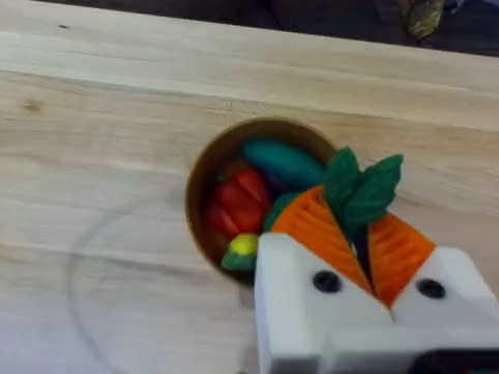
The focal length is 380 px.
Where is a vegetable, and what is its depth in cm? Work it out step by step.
Pixel: (280, 160)
Endpoints: (274, 177), (292, 146)
Size in pixels = sqrt((292 - 274)^2 + (177 - 146)^2) = 36 px
Physical size ≈ 3.0 cm
Depth = focal length * physical size / size in pixels = 380 * 3.0 / 36 = 31.7 cm
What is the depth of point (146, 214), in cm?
39.2
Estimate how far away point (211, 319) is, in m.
0.374
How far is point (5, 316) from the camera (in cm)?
37.2
